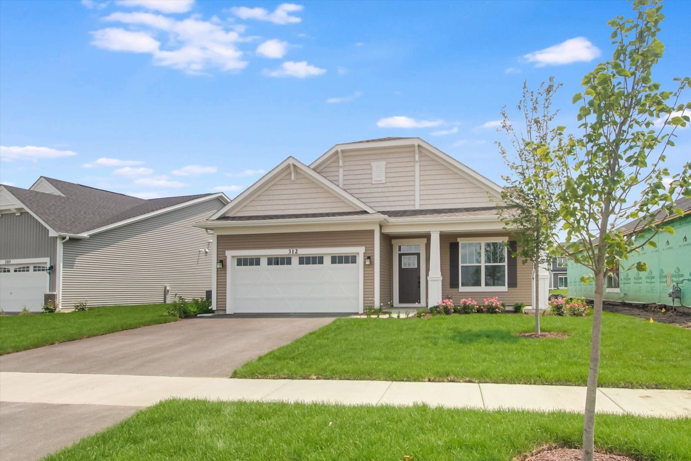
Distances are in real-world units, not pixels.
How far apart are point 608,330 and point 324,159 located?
39.3 feet

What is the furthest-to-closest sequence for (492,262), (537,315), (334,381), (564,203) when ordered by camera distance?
(492,262) → (537,315) → (334,381) → (564,203)

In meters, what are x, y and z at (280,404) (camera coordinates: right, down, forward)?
(-0.83, 2.22, 6.86)

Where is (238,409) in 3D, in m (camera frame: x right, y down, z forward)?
(-1.32, 2.21, 6.66)

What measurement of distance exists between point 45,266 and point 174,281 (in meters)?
6.63

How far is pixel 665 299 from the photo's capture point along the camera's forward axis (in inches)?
781

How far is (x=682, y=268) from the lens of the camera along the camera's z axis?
714 inches

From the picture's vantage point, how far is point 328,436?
538cm

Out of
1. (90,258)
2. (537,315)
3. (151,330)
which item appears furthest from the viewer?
(90,258)

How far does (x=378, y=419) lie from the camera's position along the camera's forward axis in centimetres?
588

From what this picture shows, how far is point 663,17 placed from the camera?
13.7 ft

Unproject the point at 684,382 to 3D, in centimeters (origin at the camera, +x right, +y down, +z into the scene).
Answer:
(490, 219, 775)

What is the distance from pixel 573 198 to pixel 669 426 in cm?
306

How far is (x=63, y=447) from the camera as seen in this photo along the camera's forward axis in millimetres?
5840

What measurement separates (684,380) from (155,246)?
74.8 ft

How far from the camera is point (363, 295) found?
1736cm

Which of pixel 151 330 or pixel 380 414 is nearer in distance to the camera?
pixel 380 414

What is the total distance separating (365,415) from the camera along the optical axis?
20.0ft

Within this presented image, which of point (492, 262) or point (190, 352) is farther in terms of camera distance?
point (492, 262)

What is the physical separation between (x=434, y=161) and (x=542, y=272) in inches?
211

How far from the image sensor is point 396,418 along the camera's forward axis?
593cm

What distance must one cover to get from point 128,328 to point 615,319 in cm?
1352

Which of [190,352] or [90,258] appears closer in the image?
[190,352]
